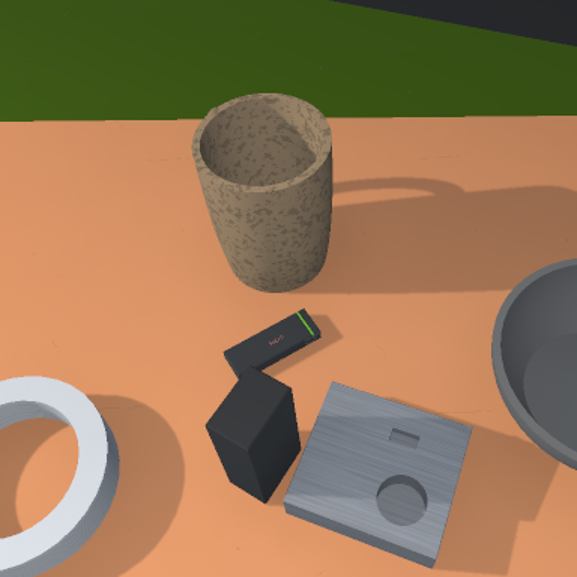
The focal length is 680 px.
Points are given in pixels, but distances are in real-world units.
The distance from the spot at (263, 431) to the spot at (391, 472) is 8.2 centimetres.
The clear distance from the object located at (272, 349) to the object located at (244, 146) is 2.0 centimetres.
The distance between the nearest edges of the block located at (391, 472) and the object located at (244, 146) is 7.8 centimetres.
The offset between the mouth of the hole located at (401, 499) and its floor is 1.4 centimetres.
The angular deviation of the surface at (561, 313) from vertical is 35°.
